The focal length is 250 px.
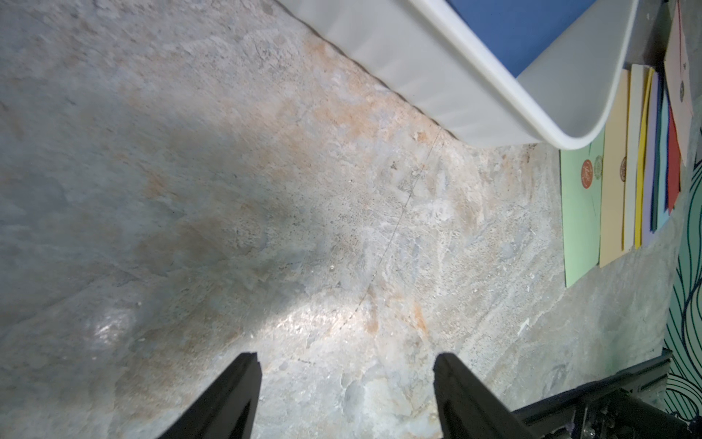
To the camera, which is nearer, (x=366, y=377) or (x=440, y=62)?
(x=440, y=62)

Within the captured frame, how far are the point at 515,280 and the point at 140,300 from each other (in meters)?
0.28

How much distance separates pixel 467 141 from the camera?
0.586ft

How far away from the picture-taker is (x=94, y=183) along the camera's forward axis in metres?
0.10

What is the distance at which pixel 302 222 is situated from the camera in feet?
0.45

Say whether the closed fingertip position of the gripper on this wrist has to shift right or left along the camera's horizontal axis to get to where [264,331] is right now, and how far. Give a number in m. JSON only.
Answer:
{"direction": "left", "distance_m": 0.044}

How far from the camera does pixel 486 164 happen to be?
7.81 inches

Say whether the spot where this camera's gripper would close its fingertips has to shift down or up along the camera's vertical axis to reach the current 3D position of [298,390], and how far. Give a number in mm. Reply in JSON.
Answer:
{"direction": "down", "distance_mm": 41}

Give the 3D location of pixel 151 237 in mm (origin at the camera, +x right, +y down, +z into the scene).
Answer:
(-85, 5, 107)

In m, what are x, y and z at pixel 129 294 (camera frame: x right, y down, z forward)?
(-0.093, 0.028, 0.105)

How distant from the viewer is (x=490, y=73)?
0.10m

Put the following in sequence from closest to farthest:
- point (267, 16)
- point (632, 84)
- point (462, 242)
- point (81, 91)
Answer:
1. point (81, 91)
2. point (267, 16)
3. point (462, 242)
4. point (632, 84)

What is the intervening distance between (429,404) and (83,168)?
0.25 metres

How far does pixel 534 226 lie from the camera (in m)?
0.24

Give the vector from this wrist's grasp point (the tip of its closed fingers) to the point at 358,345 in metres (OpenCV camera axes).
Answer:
(0.008, 0.023, 0.063)

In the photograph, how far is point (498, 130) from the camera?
0.15 m

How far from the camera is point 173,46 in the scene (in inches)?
4.09

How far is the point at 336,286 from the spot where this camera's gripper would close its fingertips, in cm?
5.6

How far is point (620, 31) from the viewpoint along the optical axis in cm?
14.8

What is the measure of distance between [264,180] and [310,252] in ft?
0.14

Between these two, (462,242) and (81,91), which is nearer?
(81,91)

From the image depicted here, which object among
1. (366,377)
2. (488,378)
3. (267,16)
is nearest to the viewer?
(267,16)

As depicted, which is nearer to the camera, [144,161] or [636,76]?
[144,161]

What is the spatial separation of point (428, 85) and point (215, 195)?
0.12m

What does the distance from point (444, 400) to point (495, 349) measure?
18.1 centimetres

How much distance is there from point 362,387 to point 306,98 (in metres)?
0.17

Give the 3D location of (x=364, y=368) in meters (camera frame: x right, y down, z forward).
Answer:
(0.012, 0.090, 0.162)
